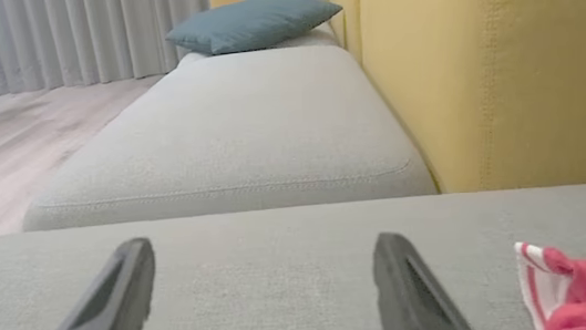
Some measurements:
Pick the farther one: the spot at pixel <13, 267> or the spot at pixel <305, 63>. spot at pixel <305, 63>
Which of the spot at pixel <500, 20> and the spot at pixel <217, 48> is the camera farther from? spot at pixel <217, 48>
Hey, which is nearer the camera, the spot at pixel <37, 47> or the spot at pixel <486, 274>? spot at pixel <486, 274>
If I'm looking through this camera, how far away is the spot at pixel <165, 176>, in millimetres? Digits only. 708
